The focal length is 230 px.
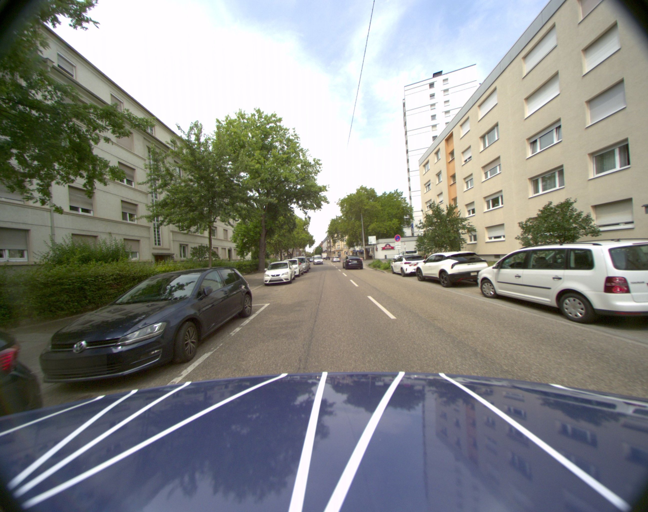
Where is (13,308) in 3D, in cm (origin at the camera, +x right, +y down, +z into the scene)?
(-813, 129, 593)

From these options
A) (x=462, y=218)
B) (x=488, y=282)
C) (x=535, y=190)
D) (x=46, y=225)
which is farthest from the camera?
(x=462, y=218)

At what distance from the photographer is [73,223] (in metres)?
14.2

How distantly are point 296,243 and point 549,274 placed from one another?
7535 centimetres

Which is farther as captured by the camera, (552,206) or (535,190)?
(535,190)

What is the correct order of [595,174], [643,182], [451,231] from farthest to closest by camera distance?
[451,231], [595,174], [643,182]

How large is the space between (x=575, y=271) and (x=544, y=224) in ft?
32.7

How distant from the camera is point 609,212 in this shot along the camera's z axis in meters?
11.4

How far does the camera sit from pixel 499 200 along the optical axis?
20996 millimetres

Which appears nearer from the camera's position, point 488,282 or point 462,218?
point 488,282

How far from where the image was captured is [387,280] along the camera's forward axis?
1295 cm

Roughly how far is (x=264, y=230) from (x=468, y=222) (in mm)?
22001

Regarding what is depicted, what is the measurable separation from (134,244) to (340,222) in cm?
4698

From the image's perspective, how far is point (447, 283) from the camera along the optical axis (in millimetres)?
9894

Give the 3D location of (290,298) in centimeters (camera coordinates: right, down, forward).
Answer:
(-141, 165, 928)

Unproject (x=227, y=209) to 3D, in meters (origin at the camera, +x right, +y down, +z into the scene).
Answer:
(-5.46, -2.75, 12.65)

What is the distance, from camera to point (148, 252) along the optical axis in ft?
65.8

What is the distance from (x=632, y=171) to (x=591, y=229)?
9.04 ft

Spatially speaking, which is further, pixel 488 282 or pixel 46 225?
pixel 46 225

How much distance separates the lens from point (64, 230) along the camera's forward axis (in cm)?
1361

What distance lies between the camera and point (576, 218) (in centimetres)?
1101

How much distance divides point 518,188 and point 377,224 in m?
35.8

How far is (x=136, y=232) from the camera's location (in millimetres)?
18823
